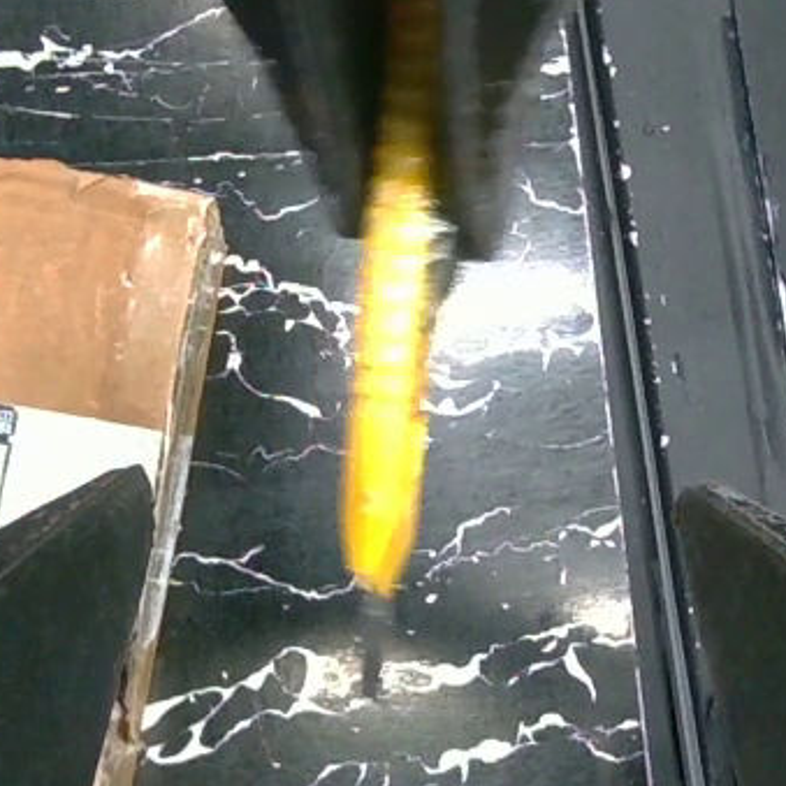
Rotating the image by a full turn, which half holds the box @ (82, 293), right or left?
left
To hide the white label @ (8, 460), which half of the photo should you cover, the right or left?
left
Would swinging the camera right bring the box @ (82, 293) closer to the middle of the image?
no
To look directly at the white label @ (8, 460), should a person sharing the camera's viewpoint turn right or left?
left
